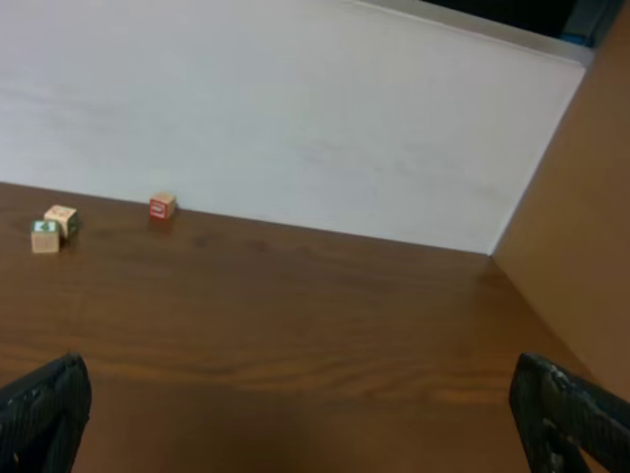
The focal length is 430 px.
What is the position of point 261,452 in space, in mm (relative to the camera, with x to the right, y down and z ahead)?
(-47, 191, 374)

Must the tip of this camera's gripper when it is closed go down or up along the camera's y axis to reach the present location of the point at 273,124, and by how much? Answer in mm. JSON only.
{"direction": "up", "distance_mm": 204}

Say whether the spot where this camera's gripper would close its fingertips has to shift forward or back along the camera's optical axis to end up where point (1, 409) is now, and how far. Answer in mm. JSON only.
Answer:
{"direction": "back", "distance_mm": 29}

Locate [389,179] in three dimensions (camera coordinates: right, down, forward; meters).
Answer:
(0.123, -0.096, 0.721)

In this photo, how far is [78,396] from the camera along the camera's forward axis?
0.291 feet

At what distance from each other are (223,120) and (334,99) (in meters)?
0.167

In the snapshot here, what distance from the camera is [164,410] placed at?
38.2 centimetres

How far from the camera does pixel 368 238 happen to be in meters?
0.770

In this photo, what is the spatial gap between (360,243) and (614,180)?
0.379m

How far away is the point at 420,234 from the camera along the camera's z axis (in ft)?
2.595

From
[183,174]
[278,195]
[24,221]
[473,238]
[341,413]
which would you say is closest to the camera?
[341,413]

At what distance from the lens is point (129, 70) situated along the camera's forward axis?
1.859 feet

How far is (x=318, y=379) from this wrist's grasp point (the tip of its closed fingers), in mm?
388

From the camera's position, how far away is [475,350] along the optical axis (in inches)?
22.88

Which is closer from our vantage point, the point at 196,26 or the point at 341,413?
the point at 341,413

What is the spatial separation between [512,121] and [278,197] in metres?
0.399

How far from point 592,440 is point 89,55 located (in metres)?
0.650

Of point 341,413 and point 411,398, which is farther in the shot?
point 411,398

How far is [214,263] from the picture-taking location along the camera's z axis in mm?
589

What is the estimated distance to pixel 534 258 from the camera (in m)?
0.735

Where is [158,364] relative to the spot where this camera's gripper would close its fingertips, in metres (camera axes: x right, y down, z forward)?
(-0.153, 0.095, 0.327)

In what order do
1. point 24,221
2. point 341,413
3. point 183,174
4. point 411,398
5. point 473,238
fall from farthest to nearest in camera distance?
point 473,238, point 183,174, point 24,221, point 411,398, point 341,413

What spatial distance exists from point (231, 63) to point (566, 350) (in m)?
0.632

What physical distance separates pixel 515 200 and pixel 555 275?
0.526 feet

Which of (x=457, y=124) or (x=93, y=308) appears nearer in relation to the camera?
(x=93, y=308)

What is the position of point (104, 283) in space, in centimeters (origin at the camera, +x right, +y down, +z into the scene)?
(-25.3, 5.6, 49.8)

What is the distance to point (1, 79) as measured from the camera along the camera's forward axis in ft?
1.793
